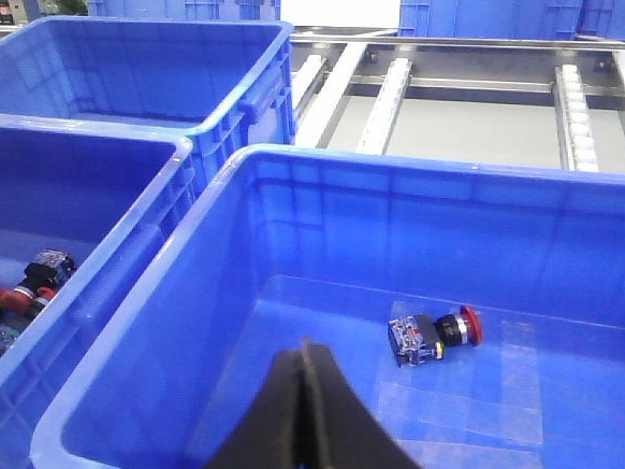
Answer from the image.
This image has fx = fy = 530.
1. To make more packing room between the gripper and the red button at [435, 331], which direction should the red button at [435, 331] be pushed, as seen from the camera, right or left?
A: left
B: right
B
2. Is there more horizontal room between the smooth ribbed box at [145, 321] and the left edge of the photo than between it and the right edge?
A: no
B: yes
A
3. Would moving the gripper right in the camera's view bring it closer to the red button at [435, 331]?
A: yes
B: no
A
